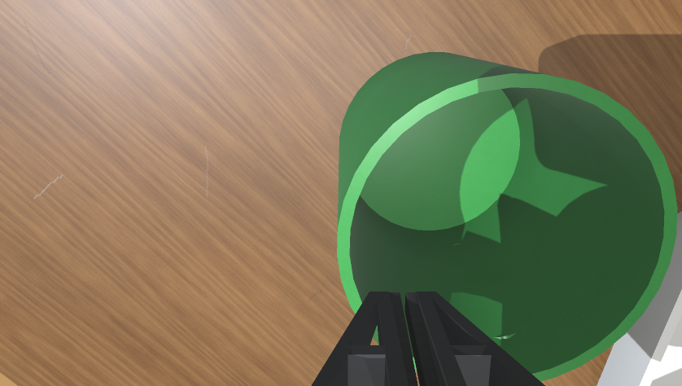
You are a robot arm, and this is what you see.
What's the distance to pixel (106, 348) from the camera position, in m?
about 0.258 metres

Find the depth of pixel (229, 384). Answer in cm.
about 26.4 centimetres

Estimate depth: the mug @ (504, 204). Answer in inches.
about 8.7 inches

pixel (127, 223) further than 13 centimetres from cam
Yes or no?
yes

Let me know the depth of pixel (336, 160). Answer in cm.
about 23.0 centimetres

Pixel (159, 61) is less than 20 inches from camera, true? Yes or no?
yes

